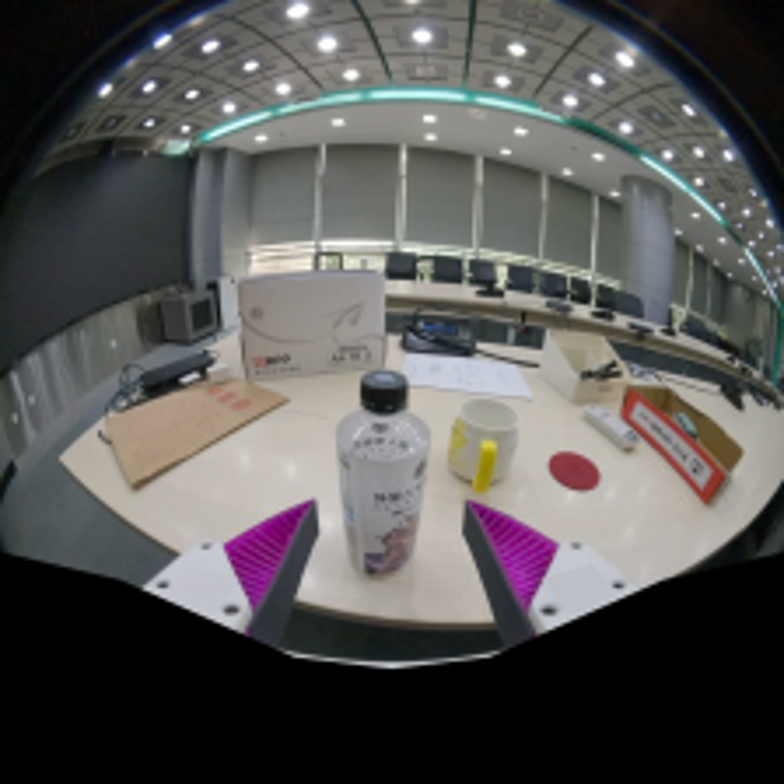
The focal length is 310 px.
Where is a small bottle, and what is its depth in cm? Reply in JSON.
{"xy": [383, 449], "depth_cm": 18.8}
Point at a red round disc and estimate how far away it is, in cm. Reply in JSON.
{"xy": [568, 470], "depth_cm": 38.9}
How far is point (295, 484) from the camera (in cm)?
35.7
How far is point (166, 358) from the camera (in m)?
2.77
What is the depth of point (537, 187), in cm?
427.5
